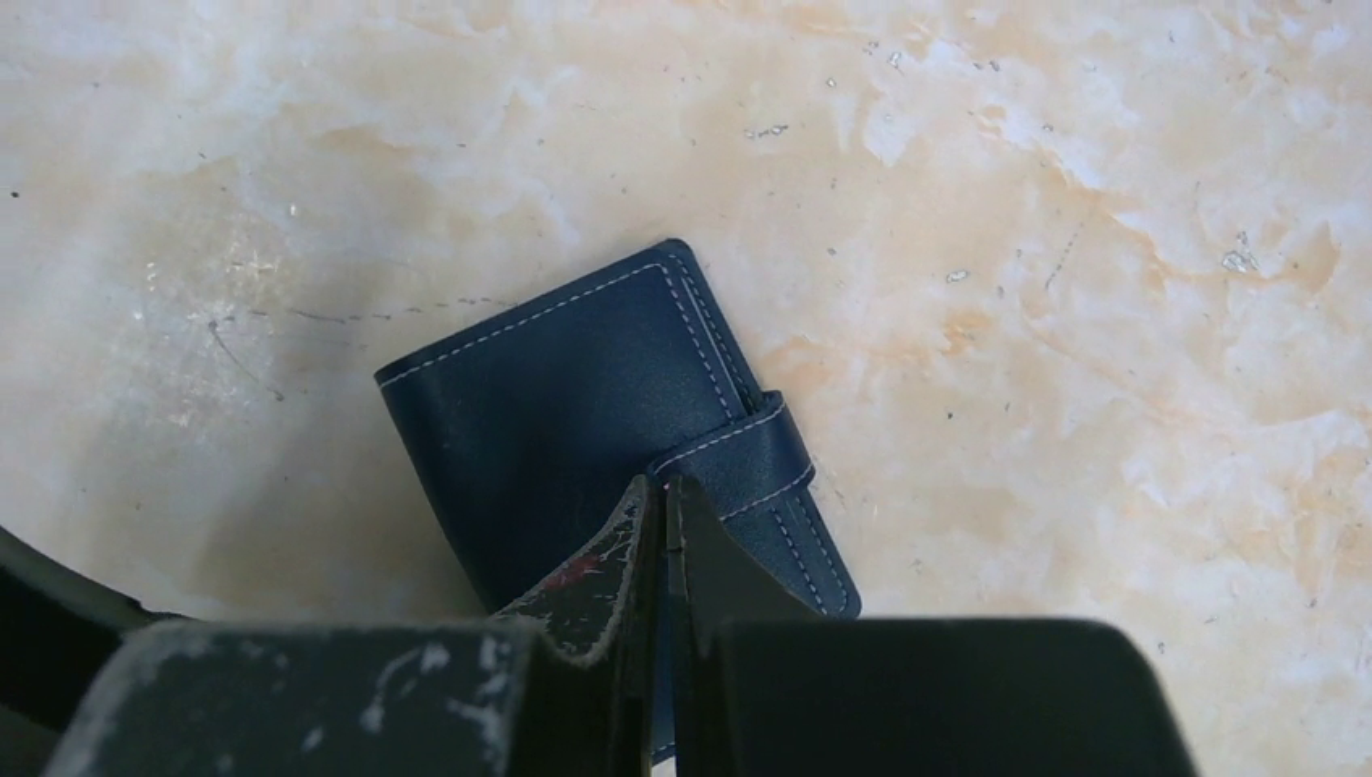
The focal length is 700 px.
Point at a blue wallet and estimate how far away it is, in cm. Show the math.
Position in the image: (592, 389)
Edges: (461, 561), (789, 414)
Apparent span = sqrt((789 - 461)^2 + (561 - 414)^2) = 359 px
Real span ≈ 7.9 cm
Depth = focal length * real span / apparent span = 700 * 7.9 / 359 = 15.4 cm
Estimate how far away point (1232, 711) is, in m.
0.196
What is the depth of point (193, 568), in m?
0.155
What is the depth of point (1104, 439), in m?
0.190
